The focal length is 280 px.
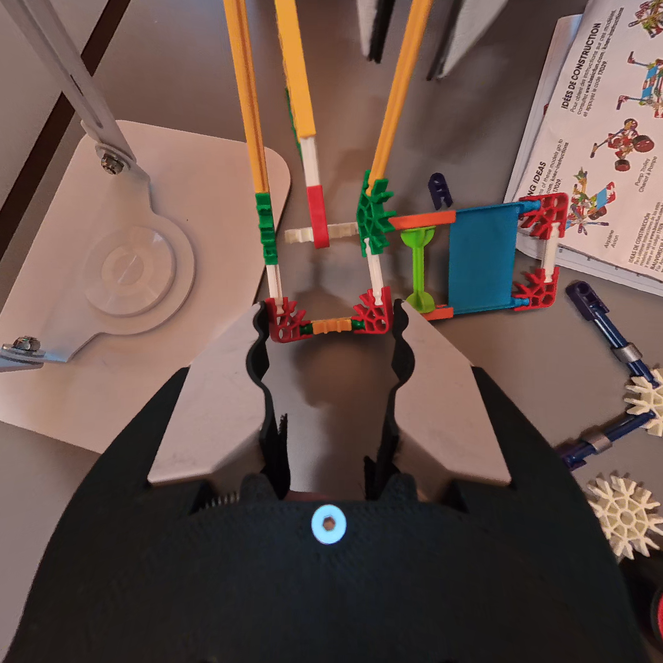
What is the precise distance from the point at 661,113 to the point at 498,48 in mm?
114

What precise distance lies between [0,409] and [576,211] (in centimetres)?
37.8

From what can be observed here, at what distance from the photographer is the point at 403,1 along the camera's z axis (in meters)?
0.22

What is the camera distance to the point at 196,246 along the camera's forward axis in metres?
0.19

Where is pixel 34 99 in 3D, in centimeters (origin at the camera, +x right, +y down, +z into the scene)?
(-24.0, -18.8, 22.5)

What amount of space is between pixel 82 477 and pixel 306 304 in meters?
0.17

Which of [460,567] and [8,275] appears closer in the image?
[460,567]

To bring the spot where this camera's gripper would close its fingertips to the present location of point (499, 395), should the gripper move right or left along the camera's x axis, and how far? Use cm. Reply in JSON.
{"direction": "right", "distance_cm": 4.8}

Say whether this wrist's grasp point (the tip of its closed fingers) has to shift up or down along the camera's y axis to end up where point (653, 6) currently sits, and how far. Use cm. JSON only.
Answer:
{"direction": "up", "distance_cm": 18.6}

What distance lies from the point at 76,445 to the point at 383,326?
204mm

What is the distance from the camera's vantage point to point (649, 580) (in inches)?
5.26

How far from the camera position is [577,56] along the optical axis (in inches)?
7.04

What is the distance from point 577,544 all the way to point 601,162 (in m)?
0.22

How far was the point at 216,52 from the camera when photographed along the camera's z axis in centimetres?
22.1

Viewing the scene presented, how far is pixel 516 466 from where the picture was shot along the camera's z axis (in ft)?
0.20

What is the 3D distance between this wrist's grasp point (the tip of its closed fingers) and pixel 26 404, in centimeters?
20.8

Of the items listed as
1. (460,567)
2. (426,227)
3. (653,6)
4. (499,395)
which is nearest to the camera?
(460,567)

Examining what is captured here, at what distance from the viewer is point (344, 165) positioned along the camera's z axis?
0.648 feet

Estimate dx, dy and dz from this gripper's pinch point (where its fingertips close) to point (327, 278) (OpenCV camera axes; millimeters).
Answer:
(-3, -20, 33)

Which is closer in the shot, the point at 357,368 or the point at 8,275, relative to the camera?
the point at 357,368

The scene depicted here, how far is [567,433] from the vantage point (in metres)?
0.16

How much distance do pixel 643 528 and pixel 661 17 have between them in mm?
299

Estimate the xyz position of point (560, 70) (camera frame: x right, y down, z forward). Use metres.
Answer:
(0.158, -0.180, 0.192)

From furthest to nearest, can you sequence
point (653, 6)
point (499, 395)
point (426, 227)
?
point (653, 6) → point (426, 227) → point (499, 395)

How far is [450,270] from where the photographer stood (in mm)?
163

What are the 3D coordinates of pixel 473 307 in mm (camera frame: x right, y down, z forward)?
(85, -14, 167)
